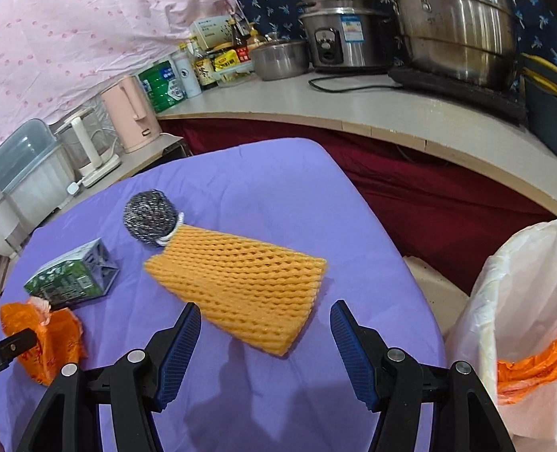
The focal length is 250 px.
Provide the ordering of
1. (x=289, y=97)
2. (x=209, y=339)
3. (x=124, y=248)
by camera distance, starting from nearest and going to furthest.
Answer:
(x=209, y=339)
(x=124, y=248)
(x=289, y=97)

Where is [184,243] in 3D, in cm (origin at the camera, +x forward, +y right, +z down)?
(19.4, -7.8, 1.4)

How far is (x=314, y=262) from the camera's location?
0.153 meters

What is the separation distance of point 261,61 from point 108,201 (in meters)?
0.575

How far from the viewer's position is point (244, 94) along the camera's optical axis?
563 mm

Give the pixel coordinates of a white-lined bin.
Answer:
[524, 296]

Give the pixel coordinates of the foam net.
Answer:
[244,284]

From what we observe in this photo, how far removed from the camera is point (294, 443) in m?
0.092

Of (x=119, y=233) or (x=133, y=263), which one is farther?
(x=119, y=233)

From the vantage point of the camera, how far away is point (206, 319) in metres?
0.149

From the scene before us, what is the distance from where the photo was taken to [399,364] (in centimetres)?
6.6

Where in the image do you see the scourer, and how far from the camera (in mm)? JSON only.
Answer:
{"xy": [150, 219], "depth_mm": 211}

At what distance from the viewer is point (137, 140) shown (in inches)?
25.84

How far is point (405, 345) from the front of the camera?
12.4 cm

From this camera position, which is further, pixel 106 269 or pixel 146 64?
pixel 146 64

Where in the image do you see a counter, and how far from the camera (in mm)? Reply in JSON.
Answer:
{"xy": [384, 109], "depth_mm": 311}

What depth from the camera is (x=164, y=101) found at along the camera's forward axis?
737mm

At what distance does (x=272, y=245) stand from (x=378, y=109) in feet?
0.901

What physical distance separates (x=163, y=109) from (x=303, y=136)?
650 mm

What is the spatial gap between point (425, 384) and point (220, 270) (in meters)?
0.148

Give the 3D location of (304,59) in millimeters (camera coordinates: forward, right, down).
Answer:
(609, 81, -493)
